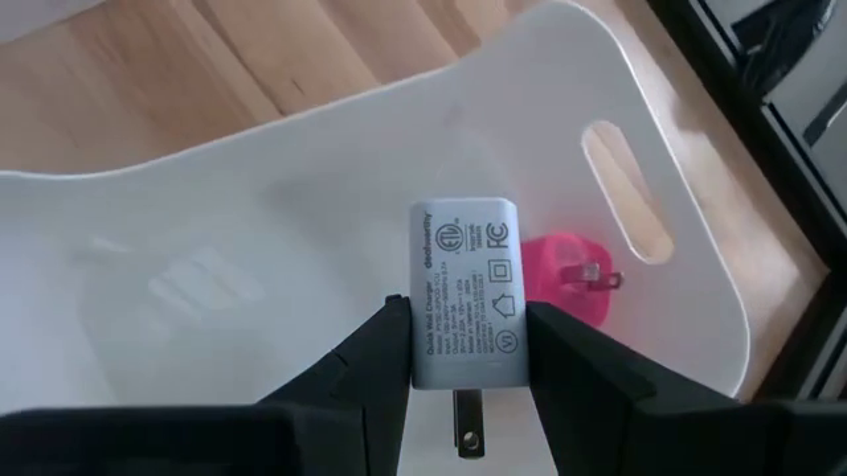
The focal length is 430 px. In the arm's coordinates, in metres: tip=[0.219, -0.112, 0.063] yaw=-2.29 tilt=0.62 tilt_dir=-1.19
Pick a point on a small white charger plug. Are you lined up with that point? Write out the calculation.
Small white charger plug: pixel (466, 286)
Spot straight below the gripper: (472, 312)
Offset right in the image ~ -0.007 m
Offset up in the image ~ 0.006 m
Image right, in the arm's axes = (cos(yaw), sin(yaw)) = (cos(-2.29), sin(-2.29)) = (-0.659, -0.752)
Image up, in the arm's axes = (-sin(yaw), cos(yaw)) = (0.752, -0.659)
Move = offset right * image right + offset up * image up = -0.007 * (-0.659, -0.752) + 0.006 * (0.752, -0.659) = (0.009, 0.001) m
Target = tip + move = (0.219, -0.112) + (0.009, 0.001) = (0.228, -0.111) m
Distance to move = sqrt(0.009**2 + 0.001**2) = 0.009 m
Lined up (within 0.02 m)? 0.009 < 0.02, so yes
